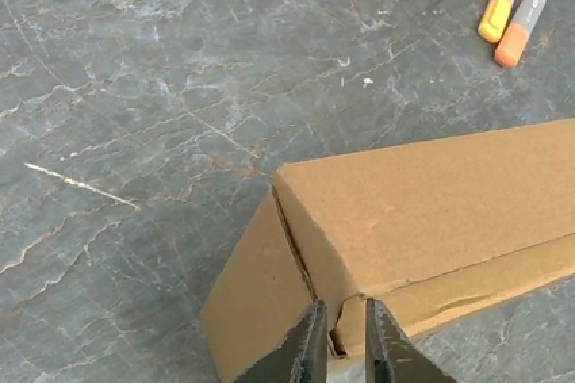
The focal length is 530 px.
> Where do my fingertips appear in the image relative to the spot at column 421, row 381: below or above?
above
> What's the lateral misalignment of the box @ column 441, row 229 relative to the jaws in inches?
right 1.2 inches
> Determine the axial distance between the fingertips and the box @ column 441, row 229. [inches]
1.4 inches
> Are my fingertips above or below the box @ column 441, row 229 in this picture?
below
